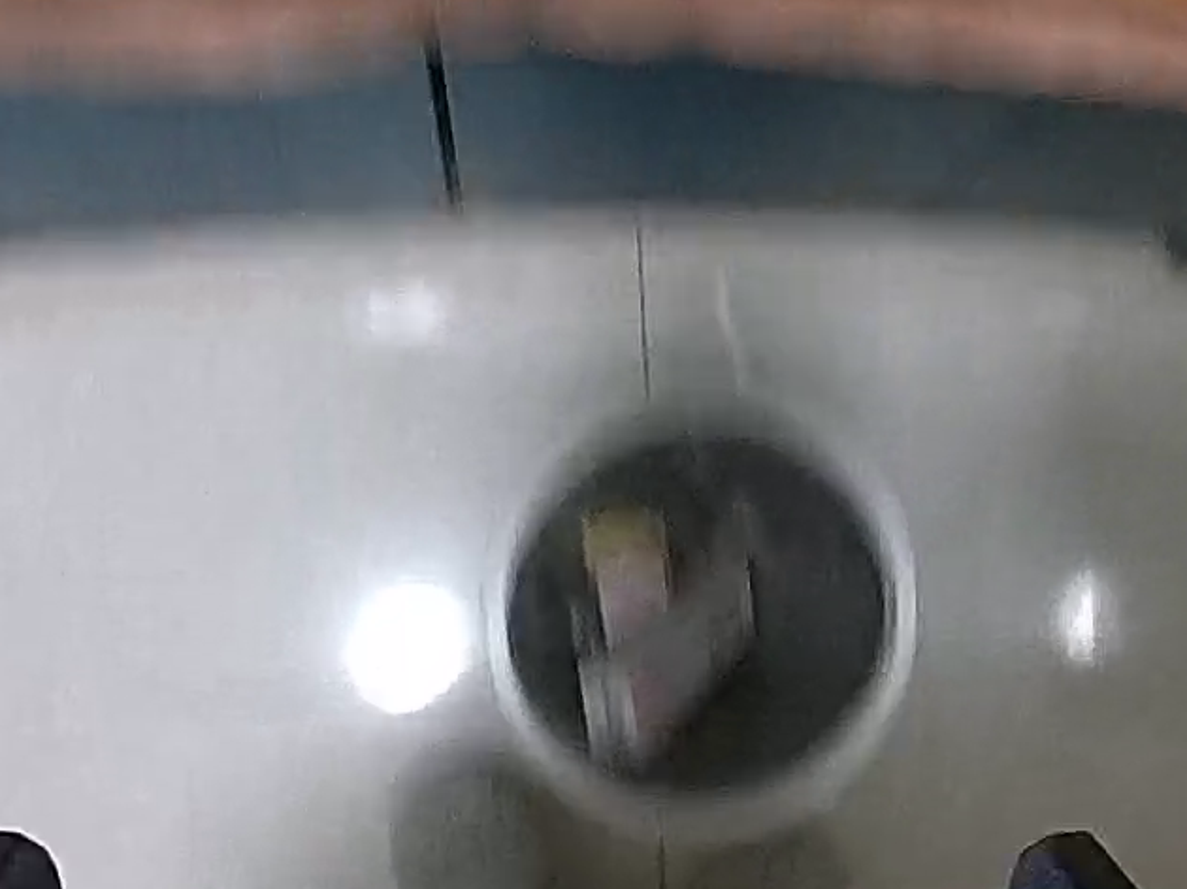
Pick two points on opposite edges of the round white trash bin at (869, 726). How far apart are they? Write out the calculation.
True size: about 26.1 cm
Edges: (568, 809), (830, 460)
Size in pixels = sqrt((830 - 568)^2 + (809 - 460)^2) = 436 px
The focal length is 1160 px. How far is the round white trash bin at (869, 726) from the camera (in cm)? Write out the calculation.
Depth = focal length * true size / size in pixels = 1160 * 26.1 / 436 = 69.4 cm
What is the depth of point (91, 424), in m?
0.934
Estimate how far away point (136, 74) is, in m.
0.526
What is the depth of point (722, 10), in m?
0.403
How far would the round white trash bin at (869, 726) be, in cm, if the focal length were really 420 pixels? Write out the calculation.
Depth = focal length * true size / size in pixels = 420 * 26.1 / 436 = 25.1 cm
